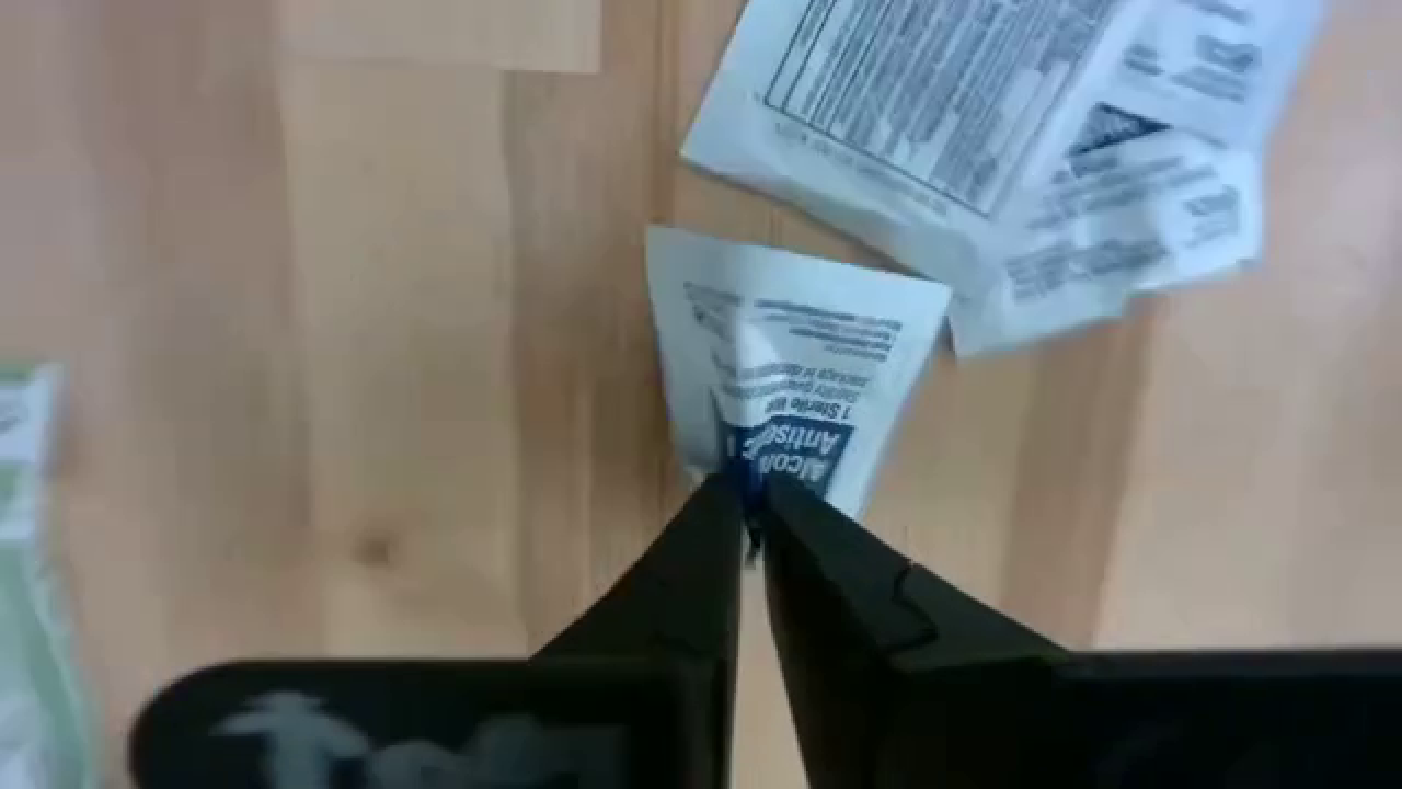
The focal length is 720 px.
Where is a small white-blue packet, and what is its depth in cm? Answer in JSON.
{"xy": [796, 332], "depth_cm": 11.2}
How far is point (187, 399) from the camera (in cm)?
11.4
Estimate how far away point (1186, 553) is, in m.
0.127
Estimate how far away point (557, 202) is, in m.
0.110
